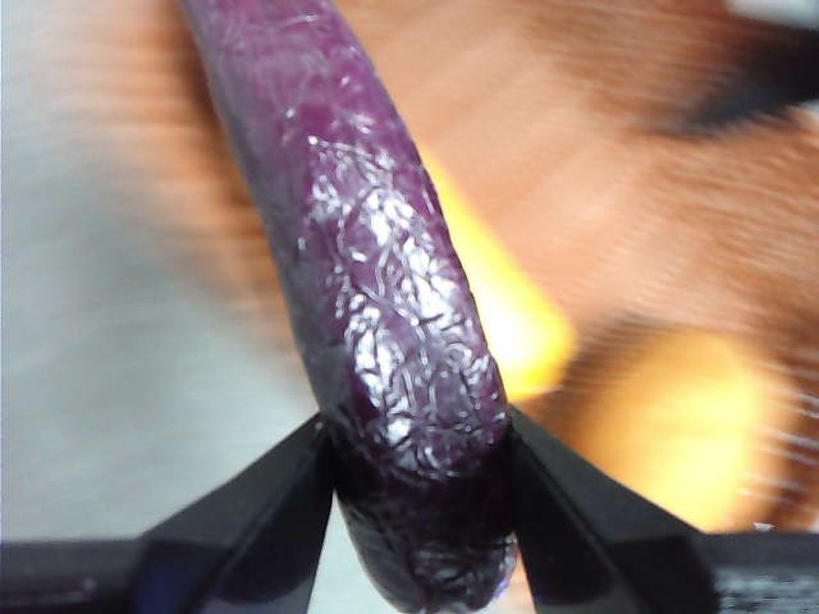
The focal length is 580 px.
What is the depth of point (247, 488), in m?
0.092
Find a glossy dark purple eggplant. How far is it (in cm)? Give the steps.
Pixel: (385, 321)
Opposite edges: (290, 317), (461, 263)
Apparent span = sqrt((461 - 290)^2 + (317 - 263)^2) = 179 px
Real span: about 3.4 cm
Distance from the camera = focal length * real span / apparent span = 580 * 3.4 / 179 = 11.0 cm
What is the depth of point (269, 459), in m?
0.102
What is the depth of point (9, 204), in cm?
34.7
